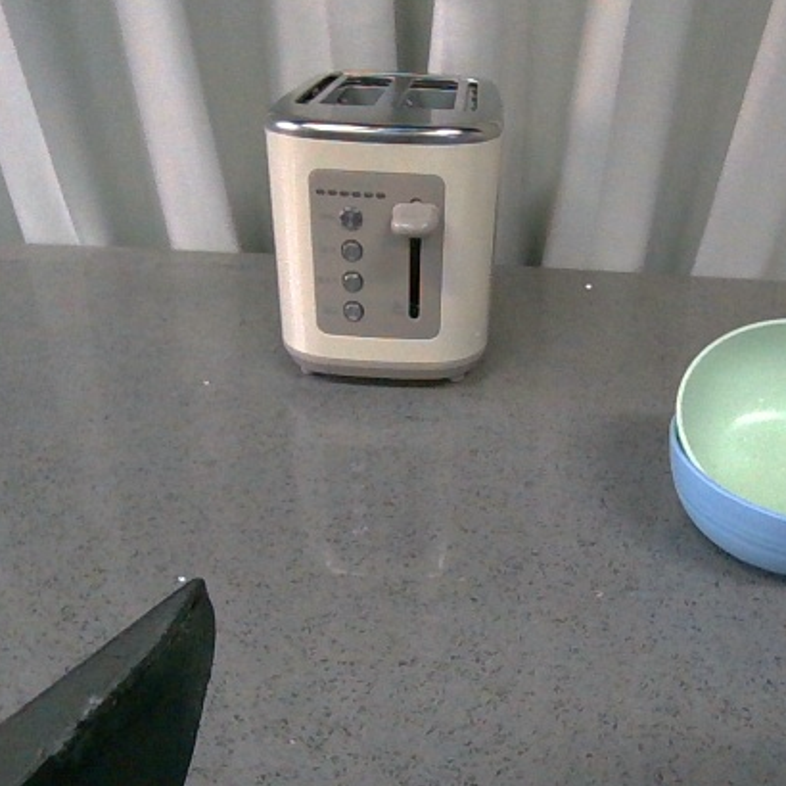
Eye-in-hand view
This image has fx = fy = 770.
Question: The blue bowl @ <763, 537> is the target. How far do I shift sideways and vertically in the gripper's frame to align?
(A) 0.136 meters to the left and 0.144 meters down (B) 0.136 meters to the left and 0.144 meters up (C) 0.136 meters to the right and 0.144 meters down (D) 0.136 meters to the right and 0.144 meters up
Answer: C

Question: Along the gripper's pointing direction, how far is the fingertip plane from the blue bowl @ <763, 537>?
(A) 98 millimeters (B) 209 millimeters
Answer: B

